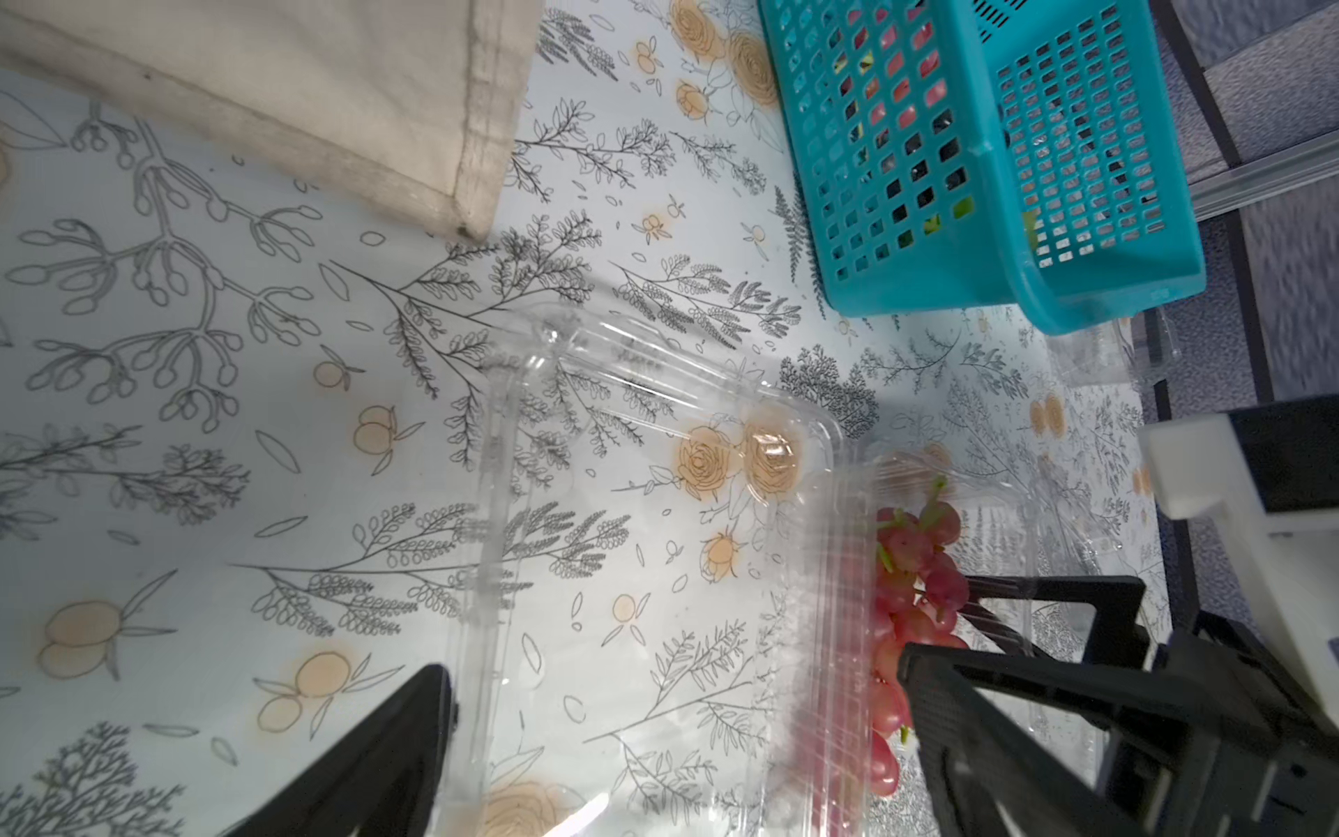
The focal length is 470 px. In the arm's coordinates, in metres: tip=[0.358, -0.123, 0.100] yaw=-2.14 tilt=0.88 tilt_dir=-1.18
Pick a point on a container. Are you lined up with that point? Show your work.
Container: at (694, 553)
Where the gripper would land, going straight down: (543, 620)
Gap right in the picture ≈ 0.063 m
Gap up in the picture ≈ 0.019 m
Picture right, in the arm's axes = (cos(yaw), sin(yaw)) = (cos(-2.14), sin(-2.14)) = (-0.539, -0.842)
Picture up, in the arm's axes = (-sin(yaw), cos(yaw)) = (0.842, -0.539)
Move = gap right × picture right + gap up × picture up = 0.063 × (-0.539, -0.842) + 0.019 × (0.842, -0.539) = (-0.018, -0.063) m
Target = tip + move = (0.358, -0.123) + (-0.018, -0.063) = (0.340, -0.186) m
Distance to move = √((-0.018)² + (-0.063)²) = 0.066 m
Lined up (within 0.02 m)? 0.066 ≥ 0.02, so no
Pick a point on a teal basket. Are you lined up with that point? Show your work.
Teal basket: at (983, 132)
Where the gripper would land, going straight down: (543, 620)
Gap right in the picture ≈ 0.101 m
Gap up in the picture ≈ 0.148 m
Picture right, in the arm's axes = (cos(yaw), sin(yaw)) = (cos(-2.14), sin(-2.14)) = (-0.539, -0.842)
Picture up, in the arm's axes = (-sin(yaw), cos(yaw)) = (0.842, -0.539)
Move = gap right × picture right + gap up × picture up = 0.101 × (-0.539, -0.842) + 0.148 × (0.842, -0.539) = (0.070, -0.165) m
Target = tip + move = (0.358, -0.123) + (0.070, -0.165) = (0.428, -0.288) m
Distance to move = √(0.070² + (-0.165)²) = 0.179 m
Lined up (within 0.02 m)? 0.179 ≥ 0.02, so no
